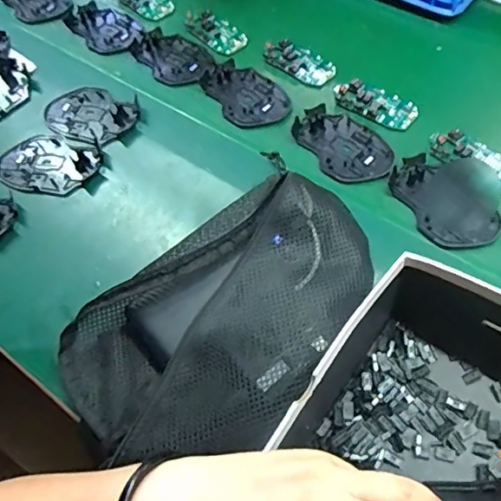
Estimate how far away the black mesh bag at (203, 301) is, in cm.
42.2
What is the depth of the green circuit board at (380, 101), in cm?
58.2
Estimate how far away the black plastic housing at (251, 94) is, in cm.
60.7
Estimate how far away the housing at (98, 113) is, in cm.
59.8
